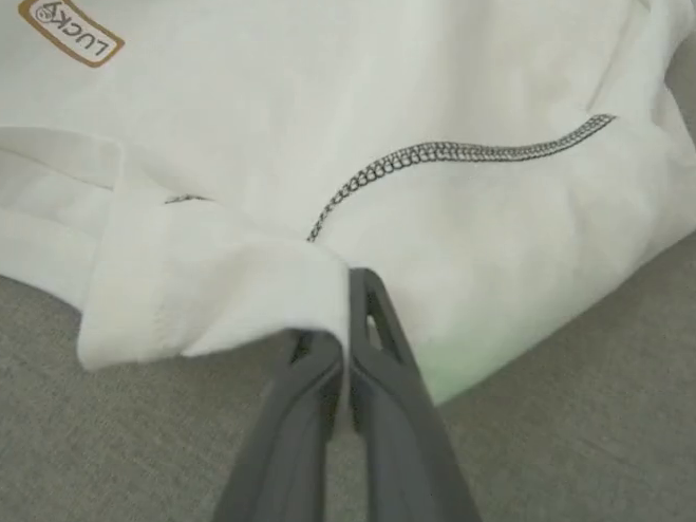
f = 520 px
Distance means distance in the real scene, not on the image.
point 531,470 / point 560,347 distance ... 4 centimeters
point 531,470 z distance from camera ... 16 centimeters
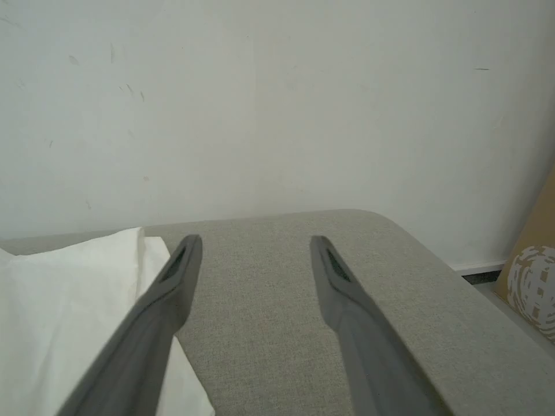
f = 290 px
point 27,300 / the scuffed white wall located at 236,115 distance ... 40 centimeters
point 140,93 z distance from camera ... 47 centimeters
